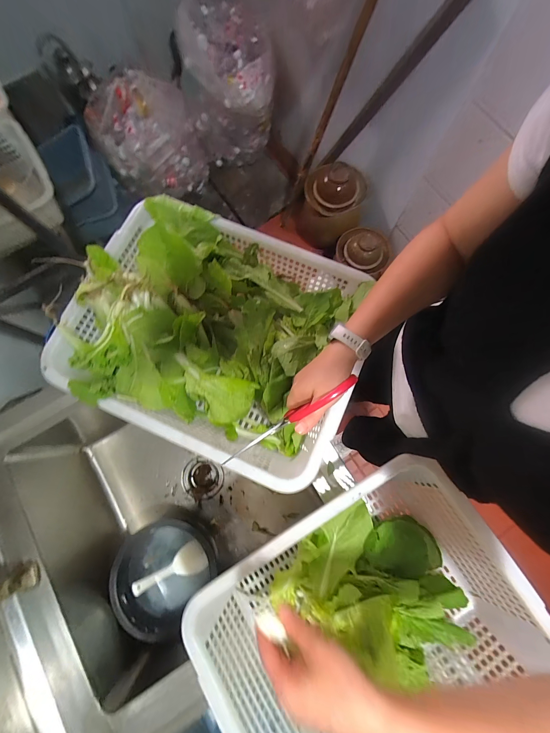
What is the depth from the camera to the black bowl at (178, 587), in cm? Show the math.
Edge pixels: (163, 518), (163, 642)
True size across the line of sight: about 29.4 cm
Apparent size = 642 - 518 = 124 px
Focal length: about 280 px
Distance = focal length * true size / apparent size = 280 * 29.4 / 124 = 66.4 cm
